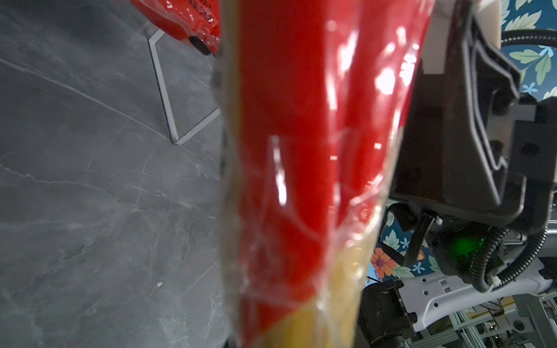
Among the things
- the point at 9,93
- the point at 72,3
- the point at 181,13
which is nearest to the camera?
the point at 181,13

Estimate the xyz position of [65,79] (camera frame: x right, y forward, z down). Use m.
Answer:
(-0.230, 0.304, -0.097)

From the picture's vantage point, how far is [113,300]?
0.803 ft

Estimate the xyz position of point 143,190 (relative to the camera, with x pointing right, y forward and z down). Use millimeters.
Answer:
(-153, 321, 16)

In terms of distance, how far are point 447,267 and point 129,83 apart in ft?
1.43

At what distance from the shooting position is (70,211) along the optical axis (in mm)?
250

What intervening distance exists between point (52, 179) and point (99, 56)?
18.8 centimetres

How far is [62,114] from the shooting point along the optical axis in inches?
11.20

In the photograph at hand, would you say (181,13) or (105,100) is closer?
(181,13)

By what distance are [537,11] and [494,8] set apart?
1.993 feet

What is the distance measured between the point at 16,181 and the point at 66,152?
5.0 cm

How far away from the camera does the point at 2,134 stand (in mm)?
235

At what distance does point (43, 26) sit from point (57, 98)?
0.10m

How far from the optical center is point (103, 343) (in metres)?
0.23

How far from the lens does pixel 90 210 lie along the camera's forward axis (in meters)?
0.26

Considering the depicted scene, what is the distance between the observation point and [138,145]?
34.5 centimetres

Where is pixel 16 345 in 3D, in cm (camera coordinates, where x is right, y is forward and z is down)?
(-16.6, 18.8, 10.1)

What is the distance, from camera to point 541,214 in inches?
4.50

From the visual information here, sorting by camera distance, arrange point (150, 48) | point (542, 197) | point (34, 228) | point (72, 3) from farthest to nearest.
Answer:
point (150, 48) > point (72, 3) > point (34, 228) > point (542, 197)

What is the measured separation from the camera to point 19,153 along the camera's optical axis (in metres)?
0.24

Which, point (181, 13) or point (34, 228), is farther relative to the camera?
point (34, 228)

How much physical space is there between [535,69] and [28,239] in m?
0.85
